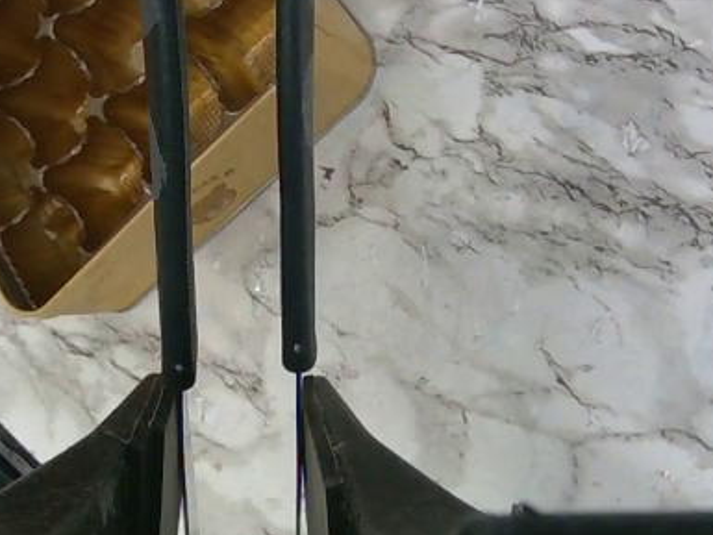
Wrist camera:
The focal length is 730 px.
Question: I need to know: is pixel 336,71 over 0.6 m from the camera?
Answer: no

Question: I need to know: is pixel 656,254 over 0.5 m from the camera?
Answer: no

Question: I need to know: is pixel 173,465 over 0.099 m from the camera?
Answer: yes

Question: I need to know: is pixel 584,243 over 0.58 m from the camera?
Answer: no

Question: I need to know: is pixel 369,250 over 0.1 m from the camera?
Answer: yes

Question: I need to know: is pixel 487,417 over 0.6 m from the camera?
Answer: no

